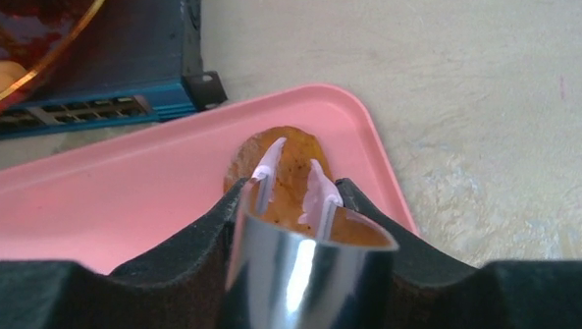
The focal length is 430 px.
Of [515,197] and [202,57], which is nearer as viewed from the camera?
[515,197]

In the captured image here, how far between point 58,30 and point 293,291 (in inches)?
9.72

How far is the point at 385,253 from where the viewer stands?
0.082 meters

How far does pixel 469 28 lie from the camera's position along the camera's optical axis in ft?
0.940

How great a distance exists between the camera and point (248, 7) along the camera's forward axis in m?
0.309

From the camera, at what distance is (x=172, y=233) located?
247 mm

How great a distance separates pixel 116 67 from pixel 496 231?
235 millimetres

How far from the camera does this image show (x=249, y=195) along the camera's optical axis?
5.01 inches

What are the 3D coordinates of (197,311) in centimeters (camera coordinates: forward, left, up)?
(6.3, 1.4, -2.1)

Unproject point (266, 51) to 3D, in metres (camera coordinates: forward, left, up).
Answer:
(0.293, 0.017, 0.078)

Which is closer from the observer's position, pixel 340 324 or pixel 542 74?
pixel 340 324

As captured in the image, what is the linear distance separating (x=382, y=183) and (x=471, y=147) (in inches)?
2.40

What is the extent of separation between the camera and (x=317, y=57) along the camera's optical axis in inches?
11.33

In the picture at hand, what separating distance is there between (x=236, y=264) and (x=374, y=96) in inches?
7.98

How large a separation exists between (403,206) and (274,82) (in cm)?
11.8

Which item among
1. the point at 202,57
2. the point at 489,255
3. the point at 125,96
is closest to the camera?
the point at 489,255

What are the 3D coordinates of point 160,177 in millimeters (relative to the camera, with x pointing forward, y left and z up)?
(260, 79, -8)

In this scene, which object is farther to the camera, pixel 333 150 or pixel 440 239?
pixel 333 150

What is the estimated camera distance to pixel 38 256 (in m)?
0.248

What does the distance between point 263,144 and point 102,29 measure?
124 millimetres

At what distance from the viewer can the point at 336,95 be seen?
0.264m

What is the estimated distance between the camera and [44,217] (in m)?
0.257

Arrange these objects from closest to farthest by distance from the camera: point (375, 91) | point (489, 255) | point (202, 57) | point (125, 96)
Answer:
1. point (489, 255)
2. point (125, 96)
3. point (375, 91)
4. point (202, 57)
